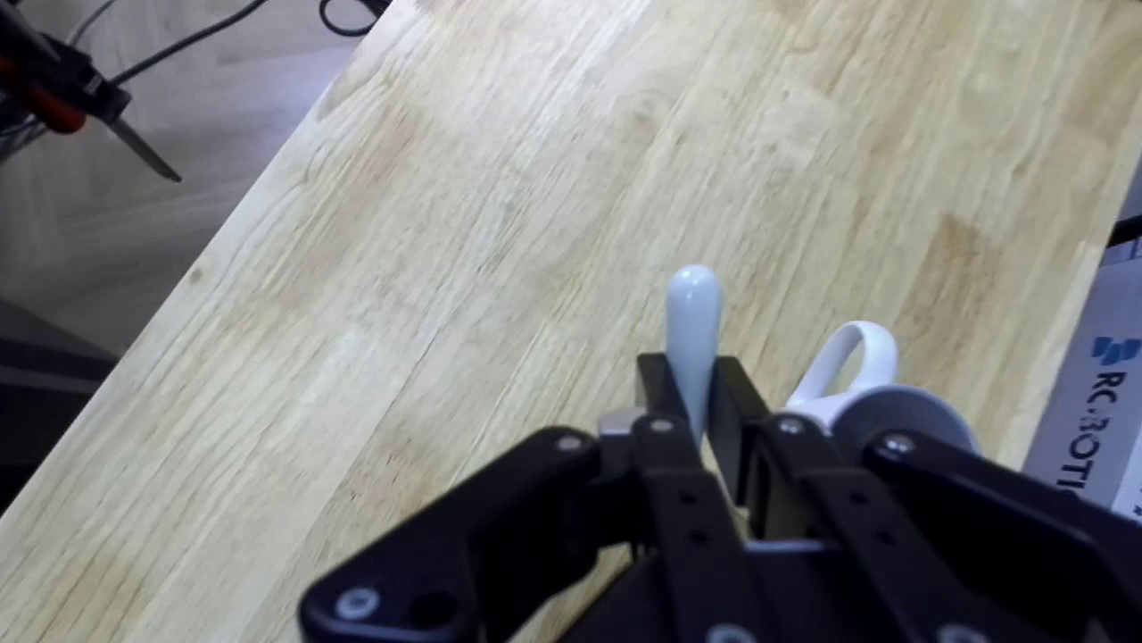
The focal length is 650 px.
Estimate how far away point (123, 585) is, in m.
0.343
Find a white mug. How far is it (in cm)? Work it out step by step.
Pixel: (881, 405)
Opposite edges: (816, 358), (977, 453)
Size in the image = √((977 − 816)² + (453 − 358)²) = 187 px
Actual size ≈ 9.5 cm
Depth = focal length × actual size / size in the image = 650 × 9.5 / 187 = 33.0 cm
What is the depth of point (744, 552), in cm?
8.6
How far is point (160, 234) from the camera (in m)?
1.021
